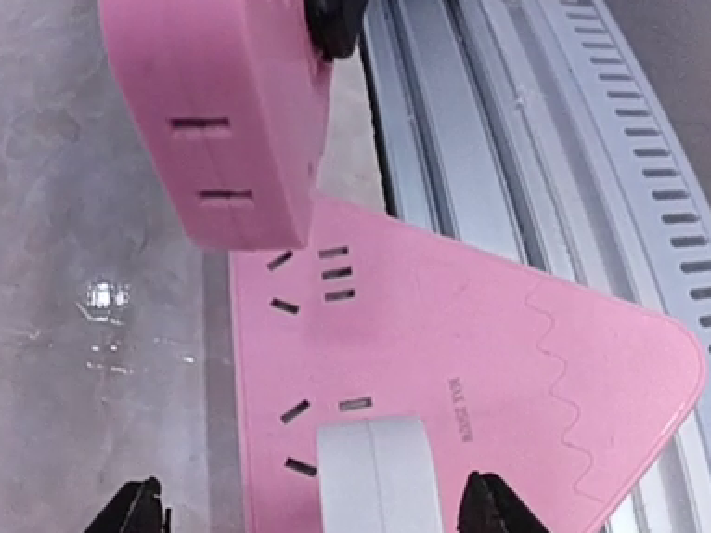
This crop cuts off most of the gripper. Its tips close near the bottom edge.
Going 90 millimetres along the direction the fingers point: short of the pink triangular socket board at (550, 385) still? Nope.
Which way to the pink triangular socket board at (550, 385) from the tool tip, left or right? Right.
